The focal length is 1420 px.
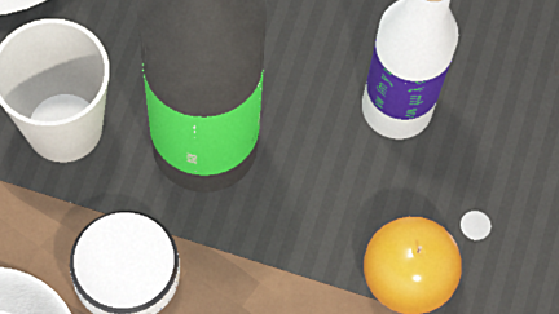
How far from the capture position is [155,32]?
0.943 metres

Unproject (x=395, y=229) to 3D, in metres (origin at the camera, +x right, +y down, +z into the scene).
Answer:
(0.089, 0.056, 1.093)

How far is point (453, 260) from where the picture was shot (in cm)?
108.8

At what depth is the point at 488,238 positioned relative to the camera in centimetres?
115.9

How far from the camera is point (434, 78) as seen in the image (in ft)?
3.559

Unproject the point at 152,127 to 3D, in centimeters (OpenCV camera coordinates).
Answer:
(-9.9, -2.3, 110.3)

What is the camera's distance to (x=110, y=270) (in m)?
1.099

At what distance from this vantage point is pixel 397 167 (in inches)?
46.40

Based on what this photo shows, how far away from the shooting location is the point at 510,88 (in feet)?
3.969

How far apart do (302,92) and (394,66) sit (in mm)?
146

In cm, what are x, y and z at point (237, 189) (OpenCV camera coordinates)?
(-3.5, 2.7, 116.6)

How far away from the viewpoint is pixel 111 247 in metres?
1.106

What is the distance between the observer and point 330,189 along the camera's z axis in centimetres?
116.9
